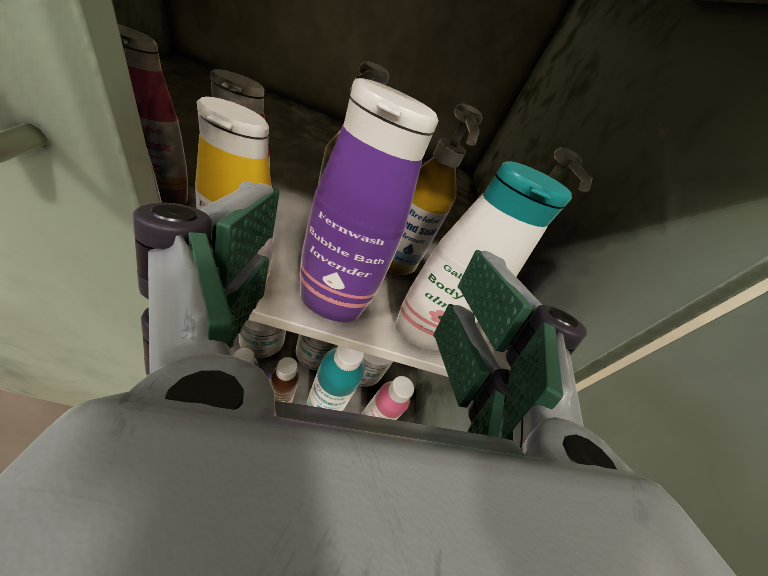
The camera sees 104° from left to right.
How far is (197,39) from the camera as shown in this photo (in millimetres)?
578

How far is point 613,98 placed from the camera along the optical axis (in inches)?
12.76

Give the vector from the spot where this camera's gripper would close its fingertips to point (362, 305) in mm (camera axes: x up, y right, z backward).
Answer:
(-19, -13, -155)

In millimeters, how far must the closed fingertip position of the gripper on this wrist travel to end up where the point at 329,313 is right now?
172

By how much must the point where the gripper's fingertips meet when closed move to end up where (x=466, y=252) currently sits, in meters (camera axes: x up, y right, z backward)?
(0.025, 0.069, -0.098)

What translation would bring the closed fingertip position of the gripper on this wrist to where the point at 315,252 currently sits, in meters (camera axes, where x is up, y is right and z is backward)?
(0.027, -0.049, -0.118)

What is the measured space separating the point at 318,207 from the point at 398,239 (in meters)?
0.06

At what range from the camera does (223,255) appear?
0.269 feet

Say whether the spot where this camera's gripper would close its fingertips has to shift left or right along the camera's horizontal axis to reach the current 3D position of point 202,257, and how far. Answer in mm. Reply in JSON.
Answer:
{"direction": "left", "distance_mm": 30}

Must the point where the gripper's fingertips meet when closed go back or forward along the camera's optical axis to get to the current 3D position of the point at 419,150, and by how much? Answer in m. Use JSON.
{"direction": "forward", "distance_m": 0.056}

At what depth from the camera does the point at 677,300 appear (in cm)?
20.3

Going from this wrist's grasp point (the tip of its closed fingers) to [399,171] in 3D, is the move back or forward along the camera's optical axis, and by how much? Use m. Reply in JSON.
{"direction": "forward", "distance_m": 0.061}

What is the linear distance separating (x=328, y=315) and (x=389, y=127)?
18.0 cm

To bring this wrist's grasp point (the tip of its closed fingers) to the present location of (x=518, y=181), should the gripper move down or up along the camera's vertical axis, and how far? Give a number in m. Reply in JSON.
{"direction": "up", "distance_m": 0.065}

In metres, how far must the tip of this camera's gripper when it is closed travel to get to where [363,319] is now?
0.19

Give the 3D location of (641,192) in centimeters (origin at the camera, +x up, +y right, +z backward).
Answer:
(8.1, 21.8, -25.5)

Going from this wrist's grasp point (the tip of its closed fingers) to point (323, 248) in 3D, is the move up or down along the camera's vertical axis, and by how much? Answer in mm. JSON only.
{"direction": "up", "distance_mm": 29}

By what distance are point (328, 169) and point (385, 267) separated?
3.46 inches

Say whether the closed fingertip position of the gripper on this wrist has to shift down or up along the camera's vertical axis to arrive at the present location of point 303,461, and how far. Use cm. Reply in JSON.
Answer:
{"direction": "down", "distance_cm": 2.0}

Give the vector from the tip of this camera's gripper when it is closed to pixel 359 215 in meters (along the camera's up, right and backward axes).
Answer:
(0.049, -0.010, -0.081)
